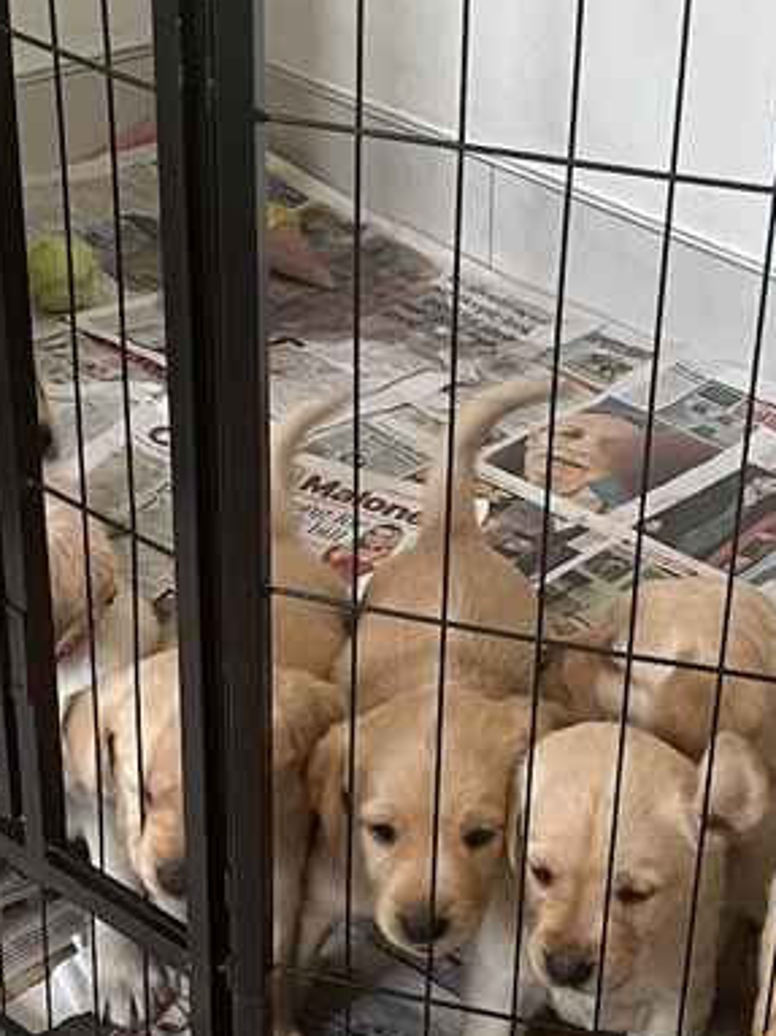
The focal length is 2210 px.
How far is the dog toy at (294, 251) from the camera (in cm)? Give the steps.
Edges: (270, 202), (319, 289)
Real size ~ 6.6 cm
Size in the image = sqrt((319 - 270)**2 + (289 - 202)**2) = 100 px
Depth = focal length * real size / size in the image = 2210 * 6.6 / 100 = 145.9 cm
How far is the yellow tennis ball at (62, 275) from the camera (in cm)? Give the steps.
Edges: (62, 233), (62, 316)
Real size ~ 5.9 cm
Size in the image = 316 - 233 = 83 px
Depth = focal length * real size / size in the image = 2210 * 5.9 / 83 = 157.1 cm
